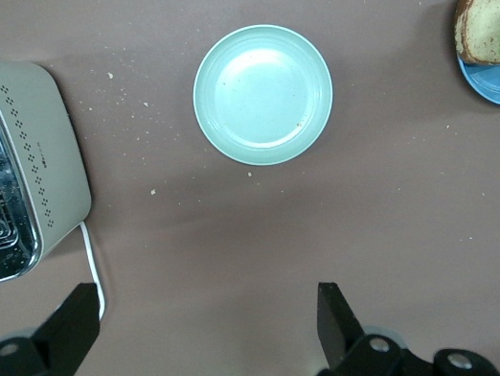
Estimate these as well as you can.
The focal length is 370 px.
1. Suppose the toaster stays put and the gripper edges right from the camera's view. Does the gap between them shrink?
no
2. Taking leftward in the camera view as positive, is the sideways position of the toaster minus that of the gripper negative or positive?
positive
